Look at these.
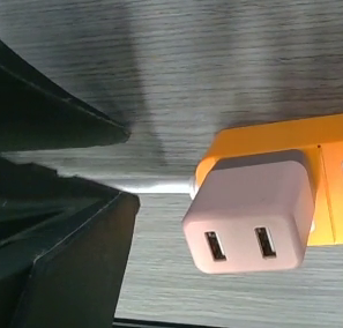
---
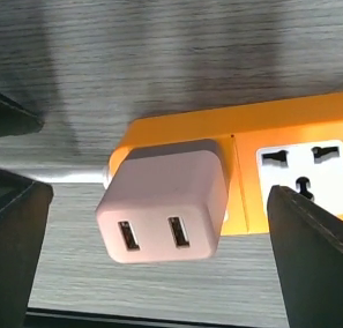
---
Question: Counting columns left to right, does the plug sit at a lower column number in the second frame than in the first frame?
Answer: yes

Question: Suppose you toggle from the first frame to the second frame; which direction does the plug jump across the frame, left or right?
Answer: left

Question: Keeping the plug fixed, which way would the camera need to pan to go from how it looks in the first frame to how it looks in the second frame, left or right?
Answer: right

